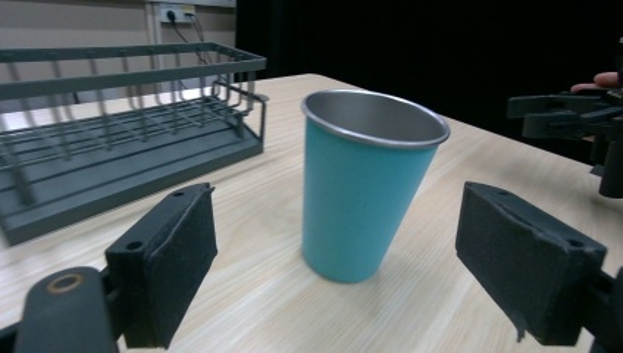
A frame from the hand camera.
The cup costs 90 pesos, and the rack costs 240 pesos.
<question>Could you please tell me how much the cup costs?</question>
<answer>90 pesos</answer>
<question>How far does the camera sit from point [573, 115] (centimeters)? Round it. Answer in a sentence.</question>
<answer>It's about 30 cm away.</answer>
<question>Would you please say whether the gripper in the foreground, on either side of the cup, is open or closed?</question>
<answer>The gripper is open.</answer>
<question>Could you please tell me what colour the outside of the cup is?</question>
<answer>Teal blue</answer>
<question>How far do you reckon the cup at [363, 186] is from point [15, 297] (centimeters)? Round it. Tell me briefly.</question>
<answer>About 20 cm.</answer>
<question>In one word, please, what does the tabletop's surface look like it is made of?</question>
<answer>Wood</answer>
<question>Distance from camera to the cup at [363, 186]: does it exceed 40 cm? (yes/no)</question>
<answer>no</answer>
